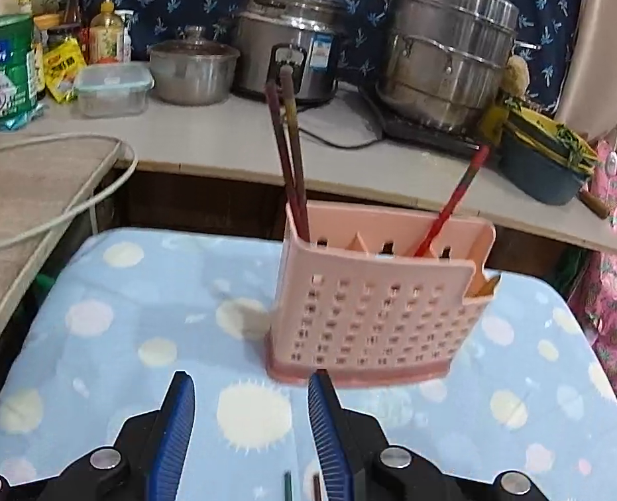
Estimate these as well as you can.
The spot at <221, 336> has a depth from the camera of 371 mm.
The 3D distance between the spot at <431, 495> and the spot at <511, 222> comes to 688 mm.
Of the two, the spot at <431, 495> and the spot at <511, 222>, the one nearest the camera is the spot at <431, 495>.
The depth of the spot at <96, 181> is 446 mm.
